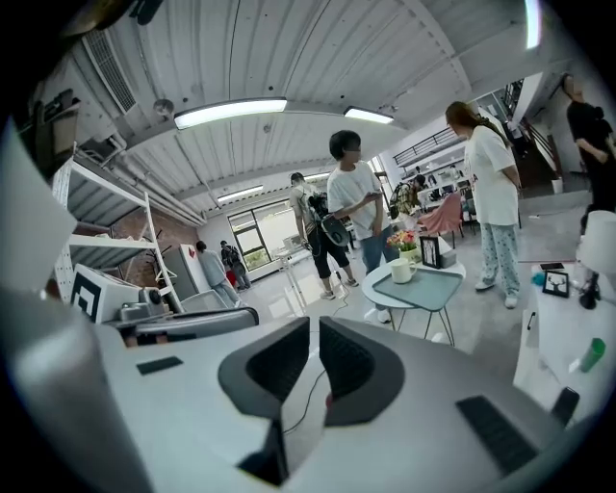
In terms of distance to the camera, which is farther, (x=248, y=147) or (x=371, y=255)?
(x=248, y=147)

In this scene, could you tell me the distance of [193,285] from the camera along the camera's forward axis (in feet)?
5.560

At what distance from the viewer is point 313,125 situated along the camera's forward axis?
7.451 ft

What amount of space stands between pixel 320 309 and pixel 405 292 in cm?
150.6

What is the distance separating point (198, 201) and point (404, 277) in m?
4.488

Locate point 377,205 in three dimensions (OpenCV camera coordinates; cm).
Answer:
(53.7, -33.1, 112.1)

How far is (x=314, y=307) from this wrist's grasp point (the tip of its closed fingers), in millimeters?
2018

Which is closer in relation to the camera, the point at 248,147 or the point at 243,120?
the point at 243,120

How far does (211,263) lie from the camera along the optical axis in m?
2.292

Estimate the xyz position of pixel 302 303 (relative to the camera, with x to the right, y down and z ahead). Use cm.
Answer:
(-15.4, 90.6, 217.5)

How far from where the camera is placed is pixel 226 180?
9.601 feet

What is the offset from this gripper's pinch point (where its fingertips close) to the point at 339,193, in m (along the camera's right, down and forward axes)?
(0.214, -0.461, 0.975)

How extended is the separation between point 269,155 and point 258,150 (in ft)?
1.186

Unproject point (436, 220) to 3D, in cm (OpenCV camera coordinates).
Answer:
(194.8, -40.5, 186.8)

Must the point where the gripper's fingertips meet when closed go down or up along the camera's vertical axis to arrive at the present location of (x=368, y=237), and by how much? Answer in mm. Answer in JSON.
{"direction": "up", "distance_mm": 122}

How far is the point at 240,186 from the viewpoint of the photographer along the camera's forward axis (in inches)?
138.29

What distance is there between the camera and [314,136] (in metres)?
2.637

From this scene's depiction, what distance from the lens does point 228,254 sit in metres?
4.108

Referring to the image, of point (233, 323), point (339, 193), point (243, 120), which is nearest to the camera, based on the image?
point (233, 323)

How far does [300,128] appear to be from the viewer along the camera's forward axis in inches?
88.76

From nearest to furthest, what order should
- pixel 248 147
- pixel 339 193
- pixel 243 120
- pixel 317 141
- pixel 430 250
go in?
pixel 430 250 → pixel 339 193 → pixel 243 120 → pixel 248 147 → pixel 317 141

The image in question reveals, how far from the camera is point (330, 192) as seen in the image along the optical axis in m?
1.103

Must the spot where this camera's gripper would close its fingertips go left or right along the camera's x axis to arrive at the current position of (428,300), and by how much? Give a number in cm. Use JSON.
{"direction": "right", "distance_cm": 40.4}

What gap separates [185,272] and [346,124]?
3.897 m

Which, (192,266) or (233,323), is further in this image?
(192,266)

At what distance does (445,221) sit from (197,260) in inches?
159.39

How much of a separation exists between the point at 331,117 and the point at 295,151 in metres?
1.145
